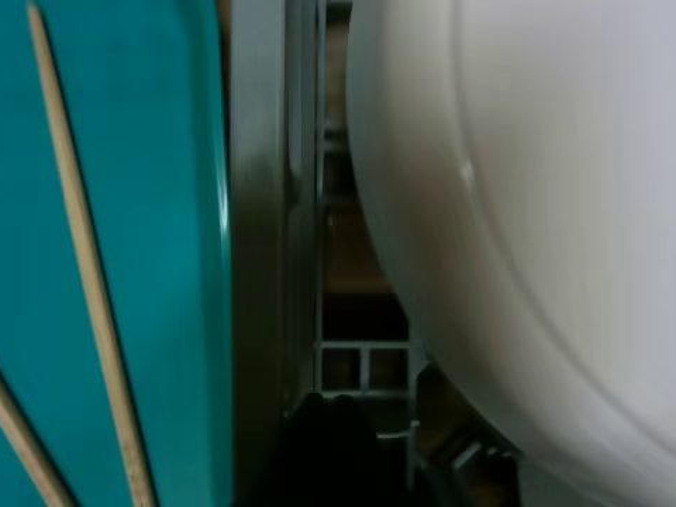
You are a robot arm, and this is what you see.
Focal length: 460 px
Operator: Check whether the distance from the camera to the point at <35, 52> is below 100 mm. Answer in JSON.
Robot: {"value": false}
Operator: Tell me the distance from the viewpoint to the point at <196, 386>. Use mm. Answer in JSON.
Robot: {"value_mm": 184}
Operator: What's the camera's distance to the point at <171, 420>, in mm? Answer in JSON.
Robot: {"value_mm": 184}
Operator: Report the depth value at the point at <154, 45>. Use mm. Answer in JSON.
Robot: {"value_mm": 175}
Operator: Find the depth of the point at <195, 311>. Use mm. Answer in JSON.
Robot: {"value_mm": 182}
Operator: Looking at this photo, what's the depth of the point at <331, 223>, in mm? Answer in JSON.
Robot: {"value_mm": 177}
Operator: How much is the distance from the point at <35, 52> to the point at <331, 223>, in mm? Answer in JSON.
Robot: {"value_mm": 133}
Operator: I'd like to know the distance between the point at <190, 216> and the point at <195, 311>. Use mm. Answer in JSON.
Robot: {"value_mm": 38}
